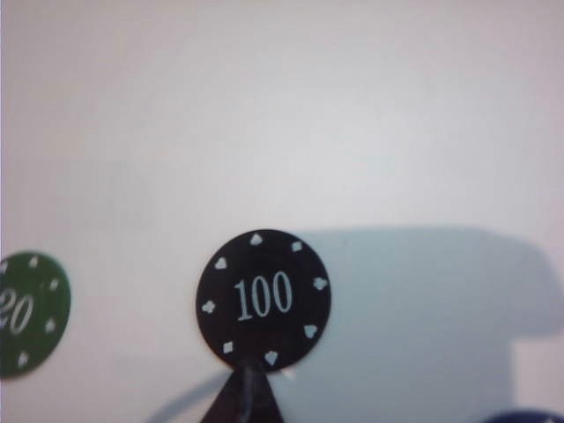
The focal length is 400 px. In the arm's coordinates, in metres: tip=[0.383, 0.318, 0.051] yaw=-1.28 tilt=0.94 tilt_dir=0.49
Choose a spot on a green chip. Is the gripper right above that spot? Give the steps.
Green chip: pixel (27, 314)
Going straight down, the gripper lands at: (261, 366)
Gap right in the picture ~ -0.077 m
Gap up in the picture ~ 0.014 m
Picture right, in the arm's axes = (cos(yaw), sin(yaw)) = (cos(-1.28), sin(-1.28)) = (0.287, -0.958)
Picture up, in the arm's axes = (-sin(yaw), cos(yaw)) = (0.958, 0.287)
Move = gap right * picture right + gap up * picture up = -0.077 * (0.287, -0.958) + 0.014 * (0.958, 0.287) = (-0.009, 0.078) m
Goal = tip + move = (0.383, 0.318) + (-0.009, 0.078) = (0.374, 0.396) m
Length of the move = sqrt((-0.009)**2 + 0.078**2) = 0.079 m
Lined up (within 0.02 m)? 0.079 >= 0.02, so no
